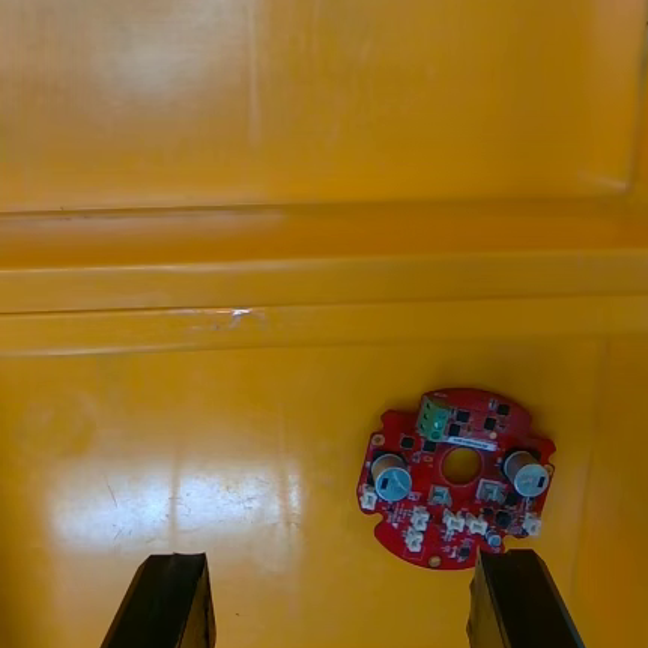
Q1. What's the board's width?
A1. 8.9 centimetres

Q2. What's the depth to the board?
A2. 27.8 centimetres

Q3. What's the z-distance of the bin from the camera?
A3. 28.1 centimetres

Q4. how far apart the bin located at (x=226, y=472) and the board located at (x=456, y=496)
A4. 11.0 centimetres

